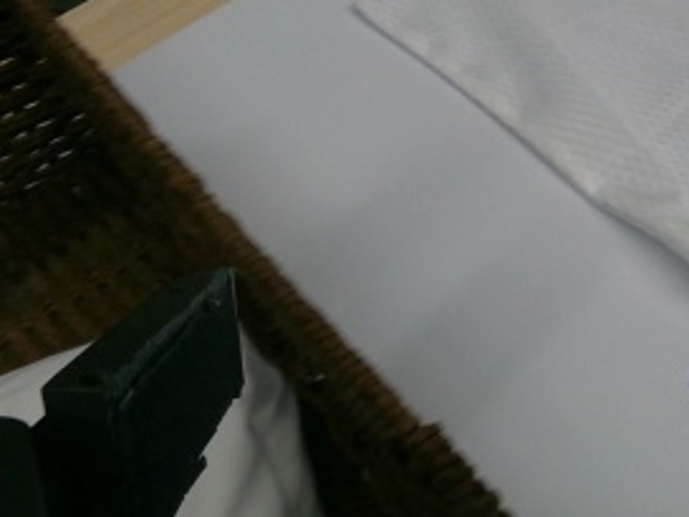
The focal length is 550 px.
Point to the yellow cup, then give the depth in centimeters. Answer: Can't see any yellow cup
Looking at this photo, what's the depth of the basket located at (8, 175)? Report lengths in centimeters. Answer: Approx. 29.5 centimeters
